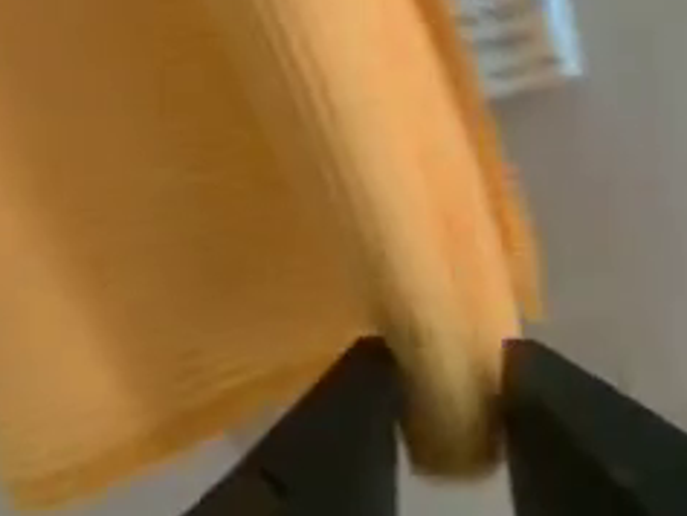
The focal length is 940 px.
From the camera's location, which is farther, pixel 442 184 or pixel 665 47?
pixel 665 47

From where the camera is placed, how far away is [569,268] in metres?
0.152

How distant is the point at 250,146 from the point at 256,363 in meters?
0.029

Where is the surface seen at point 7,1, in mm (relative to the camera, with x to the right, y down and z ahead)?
(-46, -35, 128)

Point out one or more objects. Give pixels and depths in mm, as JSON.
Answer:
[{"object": "white label", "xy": [508, 4], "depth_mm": 144}]

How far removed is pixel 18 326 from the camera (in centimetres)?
13.1

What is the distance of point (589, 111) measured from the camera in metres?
0.147

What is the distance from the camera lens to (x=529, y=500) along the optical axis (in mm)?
95

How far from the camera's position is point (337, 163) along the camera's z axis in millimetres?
98

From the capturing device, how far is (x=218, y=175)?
12.7 centimetres

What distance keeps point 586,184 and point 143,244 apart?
0.070 m

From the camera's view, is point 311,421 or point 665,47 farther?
point 665,47

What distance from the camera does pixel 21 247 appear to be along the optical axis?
13.0cm

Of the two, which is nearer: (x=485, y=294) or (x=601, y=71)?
(x=485, y=294)

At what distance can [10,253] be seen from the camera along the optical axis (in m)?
0.130

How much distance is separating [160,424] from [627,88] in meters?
0.087

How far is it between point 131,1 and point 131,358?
48 millimetres

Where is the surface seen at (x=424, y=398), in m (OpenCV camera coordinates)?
(0.008, 0.014, 0.096)
